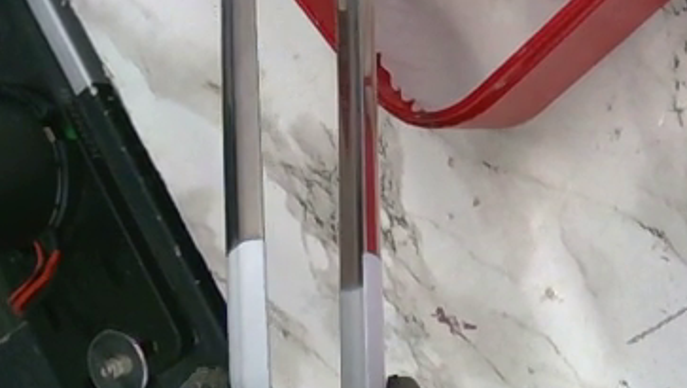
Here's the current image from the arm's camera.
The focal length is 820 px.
20cm — is the spot at pixel (99, 305) closer than that to the camera?

No.

Which one's further back, the spot at pixel (540, 245) or the spot at pixel (142, 93)? Answer in a sentence.

Of the spot at pixel (540, 245) and the spot at pixel (142, 93), the one sitting further away is the spot at pixel (142, 93).

is the spot at pixel (10, 108) further away than 20cm from cam

Yes.

Give me the depth of the spot at pixel (156, 356). A rough figure will do. Answer in a sentence.

In camera coordinates, the spot at pixel (156, 356) has a depth of 31cm.

Could you estimate how far the spot at pixel (156, 50) is from the camera? A rough figure will do. Answer in a sentence.

The spot at pixel (156, 50) appears at a camera distance of 31cm.

